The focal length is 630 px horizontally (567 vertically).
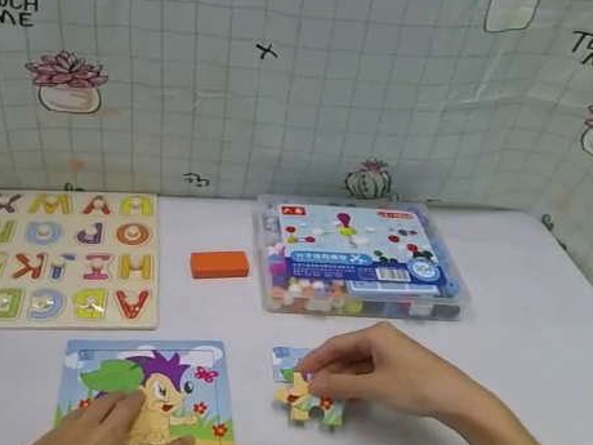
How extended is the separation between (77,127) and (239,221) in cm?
22.7

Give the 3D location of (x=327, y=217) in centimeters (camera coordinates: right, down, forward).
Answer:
(3.4, -0.9, 74.5)

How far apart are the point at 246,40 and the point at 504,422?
1.375 ft

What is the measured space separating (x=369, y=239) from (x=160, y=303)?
24.3cm

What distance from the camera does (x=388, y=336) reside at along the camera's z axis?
1.791 ft

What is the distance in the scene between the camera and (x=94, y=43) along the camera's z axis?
1.937 feet

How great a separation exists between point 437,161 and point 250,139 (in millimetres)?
227

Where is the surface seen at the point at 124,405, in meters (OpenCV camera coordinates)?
(-0.137, 0.159, 0.508)

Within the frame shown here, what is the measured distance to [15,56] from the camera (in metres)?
0.583

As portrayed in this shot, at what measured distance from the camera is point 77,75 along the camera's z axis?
616 millimetres

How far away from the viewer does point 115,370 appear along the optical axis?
1.888 feet

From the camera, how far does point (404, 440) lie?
59.5cm

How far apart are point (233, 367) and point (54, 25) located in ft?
1.321

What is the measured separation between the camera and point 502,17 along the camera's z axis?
0.647 meters

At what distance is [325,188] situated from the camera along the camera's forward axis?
79.8cm

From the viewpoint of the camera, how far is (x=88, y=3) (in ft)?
1.821

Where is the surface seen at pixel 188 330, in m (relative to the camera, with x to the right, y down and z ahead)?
(-0.107, 0.116, 0.627)
